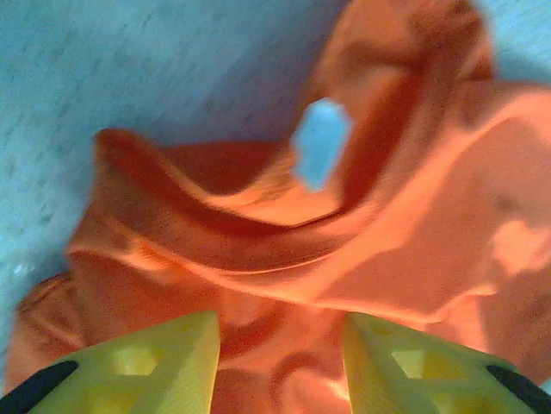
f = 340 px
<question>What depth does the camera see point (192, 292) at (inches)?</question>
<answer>5.8 inches</answer>
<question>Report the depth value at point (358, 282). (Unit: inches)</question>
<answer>7.0 inches</answer>
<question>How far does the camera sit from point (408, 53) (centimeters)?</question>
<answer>16.1 centimeters</answer>
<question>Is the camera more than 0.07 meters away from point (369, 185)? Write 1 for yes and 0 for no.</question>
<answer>1</answer>
